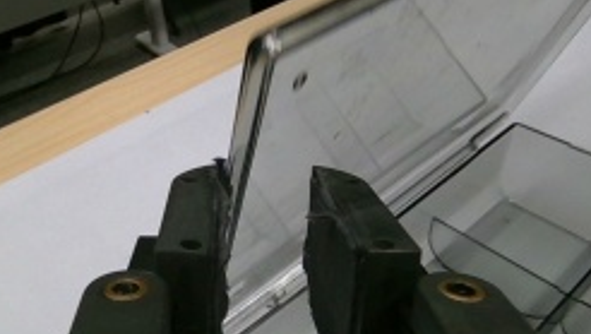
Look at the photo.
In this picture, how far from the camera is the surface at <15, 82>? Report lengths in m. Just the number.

1.676

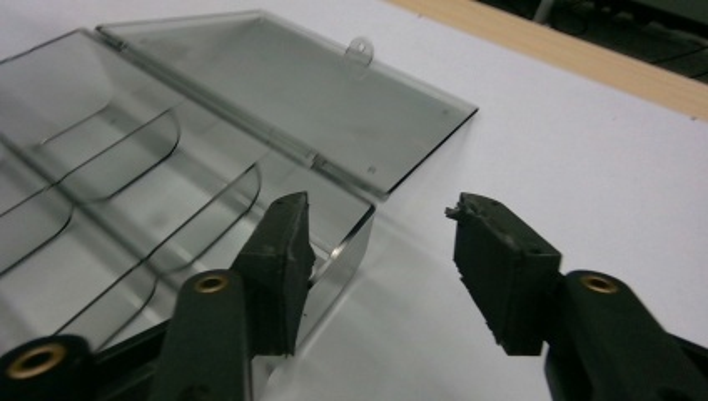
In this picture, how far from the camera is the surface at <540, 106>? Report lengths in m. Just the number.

0.236

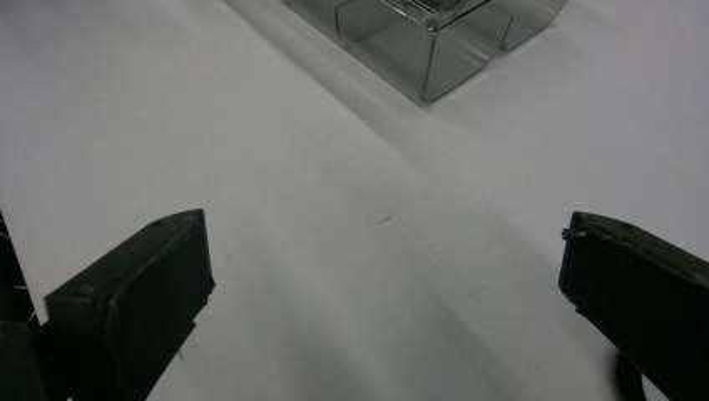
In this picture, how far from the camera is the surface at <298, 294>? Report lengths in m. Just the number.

0.133

